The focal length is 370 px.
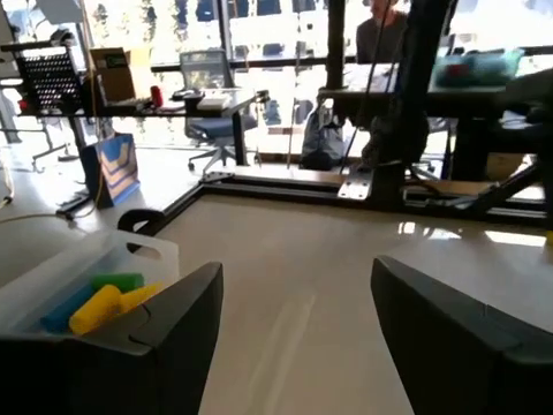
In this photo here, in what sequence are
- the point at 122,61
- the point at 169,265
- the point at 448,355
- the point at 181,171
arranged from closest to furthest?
the point at 448,355 → the point at 169,265 → the point at 122,61 → the point at 181,171

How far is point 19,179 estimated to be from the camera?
135.70 inches

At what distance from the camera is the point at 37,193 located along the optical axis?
3103mm

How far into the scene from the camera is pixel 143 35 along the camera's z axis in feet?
11.448

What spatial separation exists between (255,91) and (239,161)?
477mm

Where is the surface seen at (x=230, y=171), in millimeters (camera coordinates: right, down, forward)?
(-103, -81, 833)

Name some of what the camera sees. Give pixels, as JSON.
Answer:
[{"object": "person", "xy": [391, 24]}]

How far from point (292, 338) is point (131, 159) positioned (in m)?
2.967

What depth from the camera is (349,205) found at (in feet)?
2.233

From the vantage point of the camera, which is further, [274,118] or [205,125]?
[274,118]

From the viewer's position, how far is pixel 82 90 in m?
2.196

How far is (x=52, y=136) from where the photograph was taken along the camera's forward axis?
12.818 ft

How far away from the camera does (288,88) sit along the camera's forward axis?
3.422 metres

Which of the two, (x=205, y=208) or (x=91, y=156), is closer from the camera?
(x=205, y=208)

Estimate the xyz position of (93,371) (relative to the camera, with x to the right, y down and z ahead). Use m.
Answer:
(-0.019, 0.017, 0.038)

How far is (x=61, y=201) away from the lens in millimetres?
2928

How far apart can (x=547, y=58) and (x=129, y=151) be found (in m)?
3.332

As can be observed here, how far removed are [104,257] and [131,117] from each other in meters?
1.875
